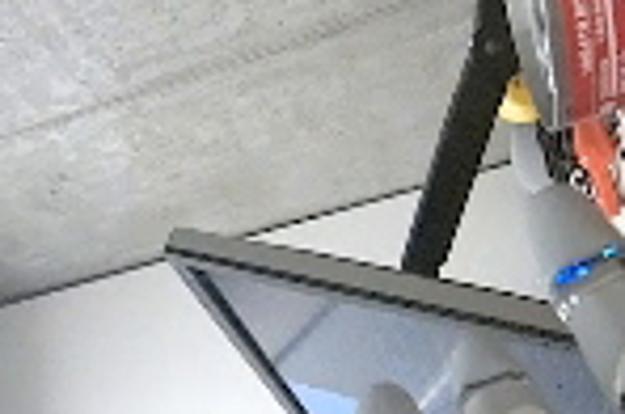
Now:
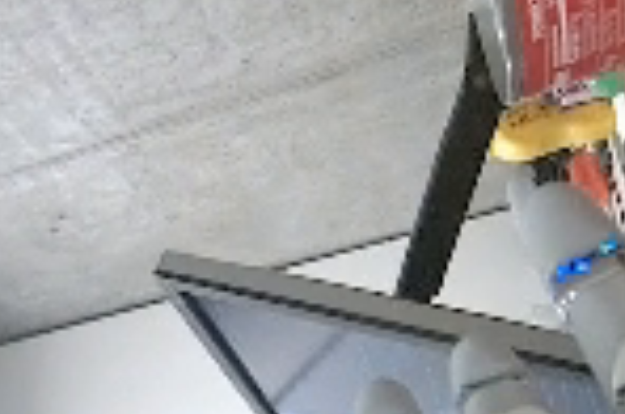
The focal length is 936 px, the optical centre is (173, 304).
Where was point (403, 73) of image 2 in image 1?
[405, 29]
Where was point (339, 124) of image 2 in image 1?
[341, 82]
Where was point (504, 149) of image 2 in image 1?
[512, 113]
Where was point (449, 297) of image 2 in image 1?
[457, 268]
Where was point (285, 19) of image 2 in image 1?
out of view
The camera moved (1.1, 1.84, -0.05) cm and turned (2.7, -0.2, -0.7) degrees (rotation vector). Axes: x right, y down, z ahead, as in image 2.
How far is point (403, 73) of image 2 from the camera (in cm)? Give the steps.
Same point in image 1: (405, 29)
Lens distortion: small, but non-square pixels can throw off triangulation
Depth by eye ~ 181.9 cm
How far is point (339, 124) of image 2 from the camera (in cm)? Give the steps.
Same point in image 1: (341, 82)
Lens distortion: small, but non-square pixels can throw off triangulation
Depth by eye ~ 195.5 cm
